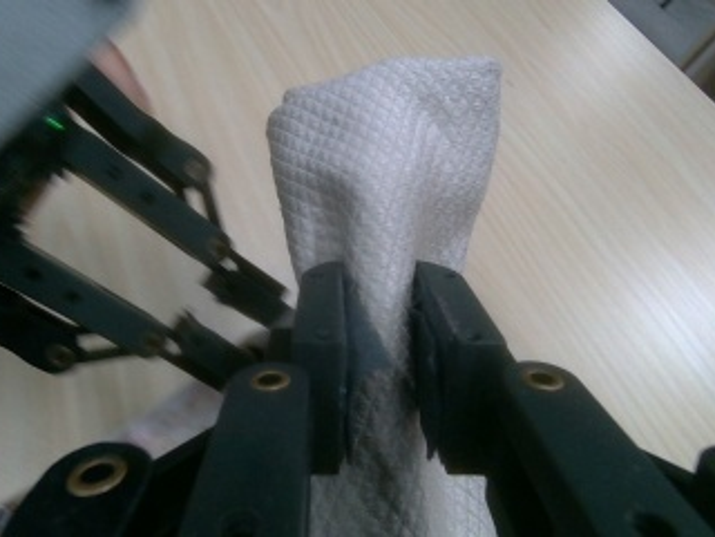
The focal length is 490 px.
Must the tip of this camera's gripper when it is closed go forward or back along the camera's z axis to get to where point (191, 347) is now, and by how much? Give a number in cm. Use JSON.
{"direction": "forward", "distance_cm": 2.2}

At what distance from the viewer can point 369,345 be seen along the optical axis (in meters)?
0.092

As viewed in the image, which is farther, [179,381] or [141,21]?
[141,21]

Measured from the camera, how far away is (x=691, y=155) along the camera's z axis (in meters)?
0.387

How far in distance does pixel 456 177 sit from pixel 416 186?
16 millimetres

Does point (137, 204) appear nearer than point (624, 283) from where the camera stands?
Yes

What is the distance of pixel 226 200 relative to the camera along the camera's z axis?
10.09 inches

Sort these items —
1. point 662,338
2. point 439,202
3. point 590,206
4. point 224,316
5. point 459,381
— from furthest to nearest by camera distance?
point 590,206
point 662,338
point 224,316
point 439,202
point 459,381

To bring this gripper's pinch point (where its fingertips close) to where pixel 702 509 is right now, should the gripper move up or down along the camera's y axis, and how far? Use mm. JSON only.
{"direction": "down", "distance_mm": 19}

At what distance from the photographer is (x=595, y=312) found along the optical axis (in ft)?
0.926

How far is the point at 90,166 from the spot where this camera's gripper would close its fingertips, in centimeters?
7.7

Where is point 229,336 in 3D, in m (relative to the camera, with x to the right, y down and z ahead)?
(-0.059, 0.031, 0.219)

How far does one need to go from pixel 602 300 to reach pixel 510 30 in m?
0.252

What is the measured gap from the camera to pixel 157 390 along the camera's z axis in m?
0.199

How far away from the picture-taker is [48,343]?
0.117 meters

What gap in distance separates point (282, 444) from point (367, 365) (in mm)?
36

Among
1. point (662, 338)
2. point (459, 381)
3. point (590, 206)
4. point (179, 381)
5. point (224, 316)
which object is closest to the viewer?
point (459, 381)

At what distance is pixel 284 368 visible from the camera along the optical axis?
0.071m

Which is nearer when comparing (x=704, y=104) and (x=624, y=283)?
(x=624, y=283)

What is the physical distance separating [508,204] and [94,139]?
25.0 centimetres

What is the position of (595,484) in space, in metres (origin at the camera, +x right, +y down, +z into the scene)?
(0.025, 0.023, 0.052)

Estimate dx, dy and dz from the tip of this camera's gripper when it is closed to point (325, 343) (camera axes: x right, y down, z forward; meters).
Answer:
(-0.008, 0.003, -0.039)

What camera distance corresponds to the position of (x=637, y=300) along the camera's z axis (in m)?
0.295

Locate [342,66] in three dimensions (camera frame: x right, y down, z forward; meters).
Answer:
(-0.010, -0.140, 0.335)

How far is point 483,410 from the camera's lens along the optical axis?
0.078 m

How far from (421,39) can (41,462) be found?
35.9 centimetres

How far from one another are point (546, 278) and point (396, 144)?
216 mm
